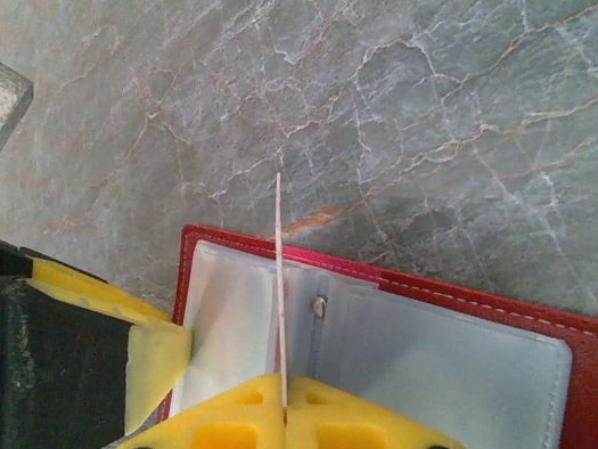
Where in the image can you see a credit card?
(280, 279)

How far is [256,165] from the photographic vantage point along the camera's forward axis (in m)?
0.17

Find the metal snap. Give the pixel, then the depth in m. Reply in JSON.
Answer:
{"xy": [319, 304], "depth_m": 0.135}

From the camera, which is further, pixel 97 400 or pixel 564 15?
pixel 97 400

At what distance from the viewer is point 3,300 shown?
11.7 cm

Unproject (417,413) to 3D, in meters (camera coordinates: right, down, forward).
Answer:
(0.031, 0.049, 0.115)

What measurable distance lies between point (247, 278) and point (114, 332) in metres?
0.04

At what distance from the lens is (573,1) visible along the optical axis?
97mm

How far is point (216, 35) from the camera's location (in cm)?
18.7

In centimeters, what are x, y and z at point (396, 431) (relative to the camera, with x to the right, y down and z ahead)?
(1.5, 3.2, 6.8)

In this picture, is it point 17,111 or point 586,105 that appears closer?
point 586,105

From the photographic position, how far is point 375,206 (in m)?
0.13

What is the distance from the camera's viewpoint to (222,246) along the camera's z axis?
17.0 cm

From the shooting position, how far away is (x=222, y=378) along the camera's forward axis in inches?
6.14

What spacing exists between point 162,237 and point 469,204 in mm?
148

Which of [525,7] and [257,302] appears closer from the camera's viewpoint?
[525,7]

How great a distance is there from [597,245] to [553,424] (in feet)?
0.13

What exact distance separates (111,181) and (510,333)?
225 millimetres

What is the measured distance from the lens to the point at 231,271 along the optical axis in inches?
6.28
